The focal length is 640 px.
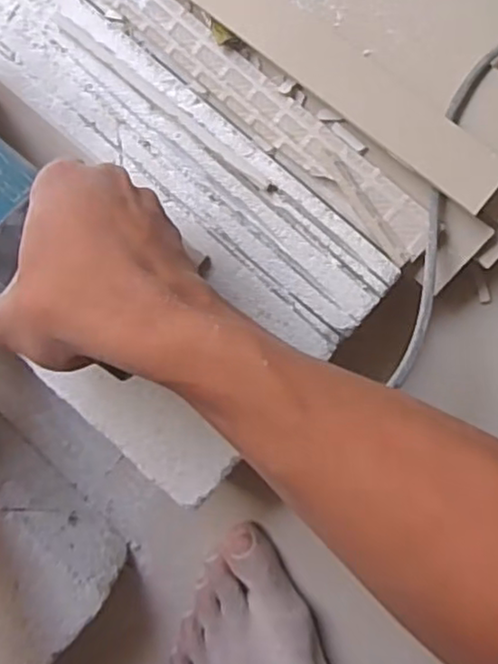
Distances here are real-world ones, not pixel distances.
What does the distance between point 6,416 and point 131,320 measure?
0.284m

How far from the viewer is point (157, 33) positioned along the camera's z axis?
1.310 feet

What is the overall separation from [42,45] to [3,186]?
125 mm

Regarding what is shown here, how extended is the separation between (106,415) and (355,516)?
21.0 cm

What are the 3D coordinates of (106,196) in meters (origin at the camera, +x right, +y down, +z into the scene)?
(-0.069, -0.067, 0.304)

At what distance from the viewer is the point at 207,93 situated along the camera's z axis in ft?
1.322

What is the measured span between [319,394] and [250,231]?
0.163m

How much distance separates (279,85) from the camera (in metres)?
0.397

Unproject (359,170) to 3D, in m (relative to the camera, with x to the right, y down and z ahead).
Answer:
(0.072, -0.107, 0.403)

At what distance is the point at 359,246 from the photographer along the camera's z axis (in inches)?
15.55

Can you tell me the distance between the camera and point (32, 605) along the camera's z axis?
1.503 ft

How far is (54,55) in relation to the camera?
0.387 metres

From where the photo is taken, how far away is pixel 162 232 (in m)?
0.316

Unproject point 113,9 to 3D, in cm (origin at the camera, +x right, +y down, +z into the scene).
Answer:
(-9.3, -21.9, 39.9)

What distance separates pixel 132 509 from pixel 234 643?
0.366ft

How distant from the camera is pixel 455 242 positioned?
416 mm

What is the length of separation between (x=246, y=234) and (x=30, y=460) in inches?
9.32

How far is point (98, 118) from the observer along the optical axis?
0.394 metres
